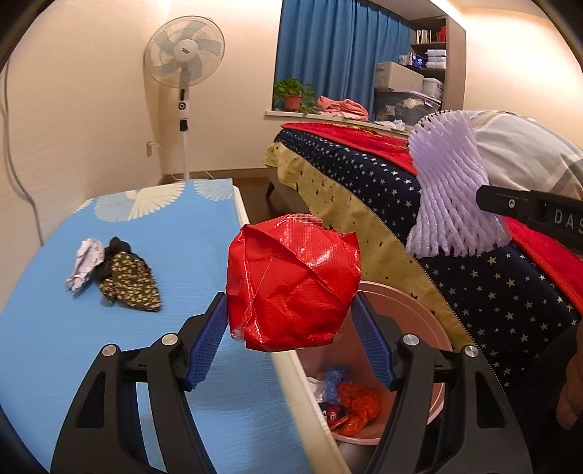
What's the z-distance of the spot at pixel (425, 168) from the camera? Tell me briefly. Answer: About 18.1 centimeters from the camera.
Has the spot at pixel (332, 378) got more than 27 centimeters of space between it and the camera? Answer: Yes.
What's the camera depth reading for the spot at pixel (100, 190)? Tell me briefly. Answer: Estimated at 53.4 centimeters.
